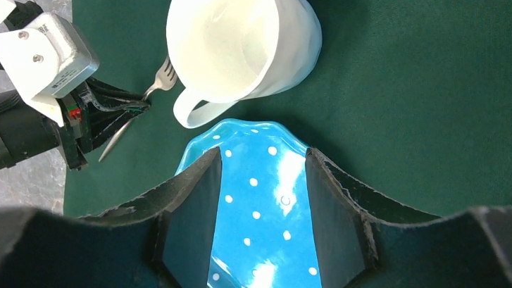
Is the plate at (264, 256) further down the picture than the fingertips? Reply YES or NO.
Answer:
YES.
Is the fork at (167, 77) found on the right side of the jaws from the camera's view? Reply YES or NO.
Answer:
NO
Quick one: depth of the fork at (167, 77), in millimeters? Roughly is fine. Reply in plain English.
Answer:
Seen from the camera, the fork at (167, 77) lies at a depth of 333 mm.
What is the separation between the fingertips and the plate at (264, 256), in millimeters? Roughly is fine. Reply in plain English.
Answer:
Measured at the fingertips, my distance to the plate at (264, 256) is 184 mm.
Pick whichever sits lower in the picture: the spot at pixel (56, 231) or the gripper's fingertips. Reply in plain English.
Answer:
The spot at pixel (56, 231) is lower in the picture.
